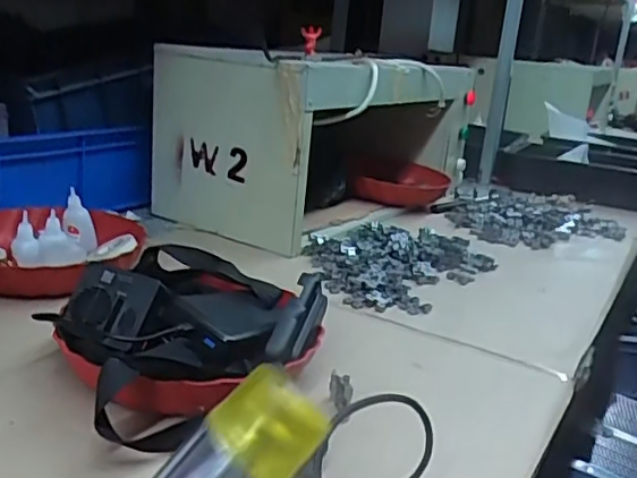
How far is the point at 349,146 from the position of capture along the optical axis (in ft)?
3.873

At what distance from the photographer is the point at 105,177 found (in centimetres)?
112.2

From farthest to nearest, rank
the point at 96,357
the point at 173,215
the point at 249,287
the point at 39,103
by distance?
the point at 173,215, the point at 39,103, the point at 249,287, the point at 96,357

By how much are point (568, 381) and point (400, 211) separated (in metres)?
0.670

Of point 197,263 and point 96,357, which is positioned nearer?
point 96,357

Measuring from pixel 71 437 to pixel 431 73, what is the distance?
966 mm

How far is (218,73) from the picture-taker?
1035mm

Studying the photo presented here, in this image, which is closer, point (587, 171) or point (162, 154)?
point (162, 154)

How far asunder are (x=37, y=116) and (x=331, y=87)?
45.5cm

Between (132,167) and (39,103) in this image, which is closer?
(39,103)

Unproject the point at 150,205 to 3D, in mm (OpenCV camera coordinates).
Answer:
(-298, -59, 1168)

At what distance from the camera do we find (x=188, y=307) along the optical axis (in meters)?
0.571

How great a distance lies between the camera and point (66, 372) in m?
0.605

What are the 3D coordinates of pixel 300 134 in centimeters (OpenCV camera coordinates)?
(-2.6, -15.5, 97.2)

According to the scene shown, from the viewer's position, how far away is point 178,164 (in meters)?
1.127

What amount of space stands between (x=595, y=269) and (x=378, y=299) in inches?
18.22

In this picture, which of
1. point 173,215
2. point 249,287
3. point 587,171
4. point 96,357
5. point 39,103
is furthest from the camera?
point 587,171

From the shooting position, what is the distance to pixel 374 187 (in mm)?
1305

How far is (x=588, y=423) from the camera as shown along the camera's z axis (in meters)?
1.096

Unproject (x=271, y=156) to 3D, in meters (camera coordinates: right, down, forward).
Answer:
(-0.070, -0.123, 0.983)

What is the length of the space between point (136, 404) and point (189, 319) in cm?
8.3

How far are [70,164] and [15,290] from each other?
368mm

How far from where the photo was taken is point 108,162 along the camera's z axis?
1119mm
